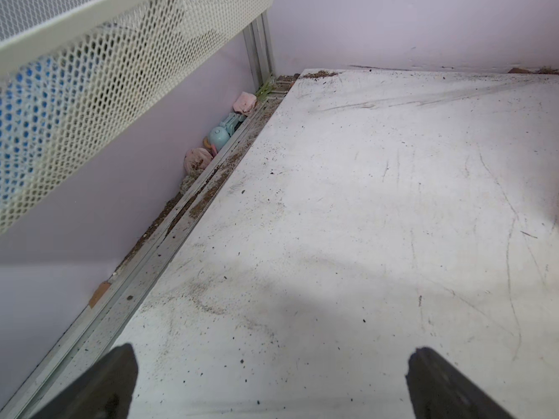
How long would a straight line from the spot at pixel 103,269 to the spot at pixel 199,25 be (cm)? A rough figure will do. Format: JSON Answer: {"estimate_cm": 26}
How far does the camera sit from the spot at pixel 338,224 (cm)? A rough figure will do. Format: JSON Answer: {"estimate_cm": 25}
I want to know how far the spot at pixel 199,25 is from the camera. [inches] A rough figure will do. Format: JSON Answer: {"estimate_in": 7}
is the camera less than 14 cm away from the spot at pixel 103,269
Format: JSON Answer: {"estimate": false}
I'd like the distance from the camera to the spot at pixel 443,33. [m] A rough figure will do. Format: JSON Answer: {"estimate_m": 0.35}
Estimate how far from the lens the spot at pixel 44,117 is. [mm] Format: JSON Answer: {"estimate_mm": 109}
